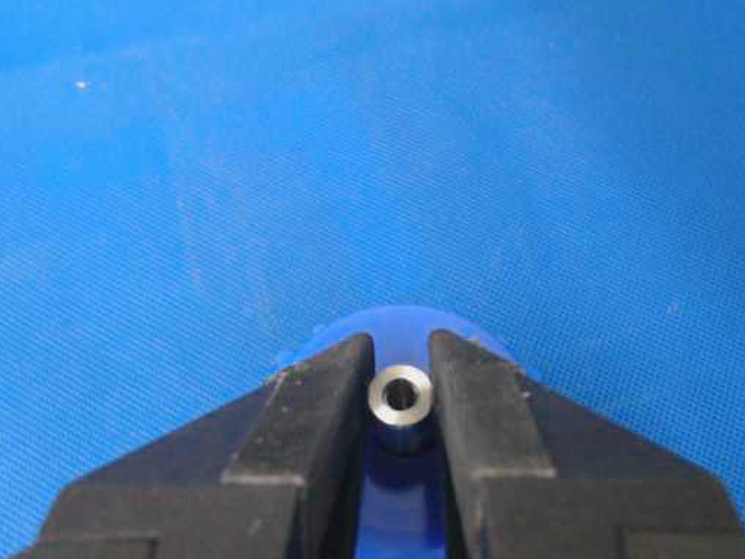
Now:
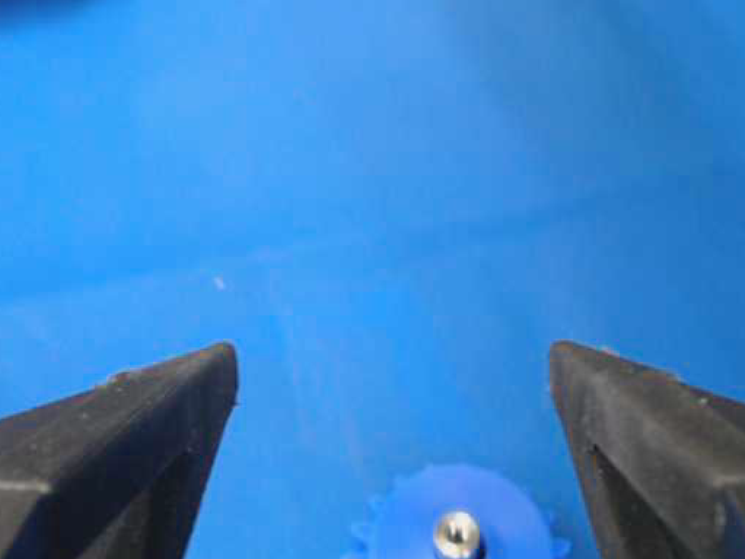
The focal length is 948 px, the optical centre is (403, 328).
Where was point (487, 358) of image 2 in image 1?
[438, 182]
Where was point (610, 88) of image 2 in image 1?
out of view
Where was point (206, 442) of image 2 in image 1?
on the gripper
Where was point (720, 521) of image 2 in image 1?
on the gripper
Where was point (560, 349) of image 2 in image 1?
moved
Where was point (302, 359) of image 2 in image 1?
[195, 184]
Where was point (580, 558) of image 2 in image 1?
hidden
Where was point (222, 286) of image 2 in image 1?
[89, 91]
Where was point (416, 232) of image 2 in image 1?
[346, 26]
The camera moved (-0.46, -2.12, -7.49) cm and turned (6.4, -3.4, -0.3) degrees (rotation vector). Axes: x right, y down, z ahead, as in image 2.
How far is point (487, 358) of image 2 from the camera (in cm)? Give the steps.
In image 1: (438, 182)
Lens distortion: small
Corrected for the turn = (438, 182) rotated by (-6.4, 3.4, 0.3) degrees = (494, 289)
Parallax in y = 289 − 358 = -69 px
Pixels from centre = 289 − 328 = -39 px
Depth = (focal length × move down − pixels from centre × move ahead) ÷ parallax = (948 × (-2.12) − (-39) × (-7.49)) ÷ (-69) = (-2009.76 − 292.11) ÷ (-69) = -2301.87 ÷ (-69) = 33.4 cm
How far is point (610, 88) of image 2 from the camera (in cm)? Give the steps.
In image 1: out of view, so can't triangulate
Depth ≈ 41.5 cm
